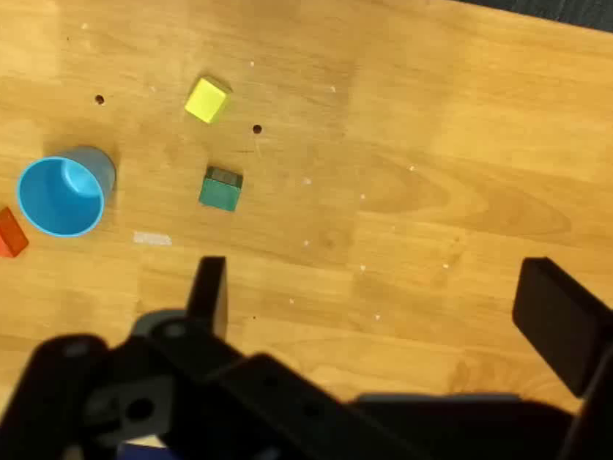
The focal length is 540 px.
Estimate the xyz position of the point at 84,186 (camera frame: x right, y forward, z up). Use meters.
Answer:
(-0.226, 0.535, 0.044)

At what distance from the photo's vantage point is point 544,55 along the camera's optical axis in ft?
1.718

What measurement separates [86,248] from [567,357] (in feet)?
1.779

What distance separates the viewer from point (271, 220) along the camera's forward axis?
57.7cm

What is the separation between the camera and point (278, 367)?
3.71 inches

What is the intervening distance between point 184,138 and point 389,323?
1.026 feet

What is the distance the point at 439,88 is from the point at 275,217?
210 millimetres

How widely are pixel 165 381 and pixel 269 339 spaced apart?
53.7 centimetres

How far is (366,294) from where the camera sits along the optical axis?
617mm

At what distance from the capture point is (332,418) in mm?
81

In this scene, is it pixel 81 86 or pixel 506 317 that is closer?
pixel 81 86

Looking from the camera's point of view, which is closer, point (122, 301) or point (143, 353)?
point (143, 353)

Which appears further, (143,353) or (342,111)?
(342,111)

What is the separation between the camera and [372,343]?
643 millimetres

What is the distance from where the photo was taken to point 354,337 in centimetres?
63.8

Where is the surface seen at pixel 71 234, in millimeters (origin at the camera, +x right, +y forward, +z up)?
(-220, 492, -4)

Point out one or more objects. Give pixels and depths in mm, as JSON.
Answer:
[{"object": "dark green block", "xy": [220, 189], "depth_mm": 518}, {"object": "red wedge", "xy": [0, 235], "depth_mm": 538}, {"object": "yellow block", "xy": [207, 101], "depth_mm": 502}, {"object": "light blue cup", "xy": [62, 193], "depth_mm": 520}]

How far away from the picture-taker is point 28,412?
0.086 meters
